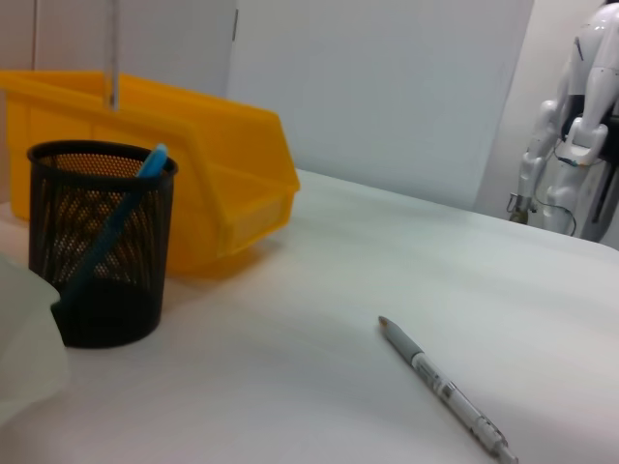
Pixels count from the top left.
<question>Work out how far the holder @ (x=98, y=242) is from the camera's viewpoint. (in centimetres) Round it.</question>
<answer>33</answer>
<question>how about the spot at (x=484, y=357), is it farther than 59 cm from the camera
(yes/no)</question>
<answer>no</answer>
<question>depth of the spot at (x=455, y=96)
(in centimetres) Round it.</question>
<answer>83</answer>
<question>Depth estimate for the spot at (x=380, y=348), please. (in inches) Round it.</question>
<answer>16</answer>
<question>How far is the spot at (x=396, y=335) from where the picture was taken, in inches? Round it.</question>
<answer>16</answer>
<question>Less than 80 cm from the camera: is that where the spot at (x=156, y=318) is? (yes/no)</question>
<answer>yes</answer>
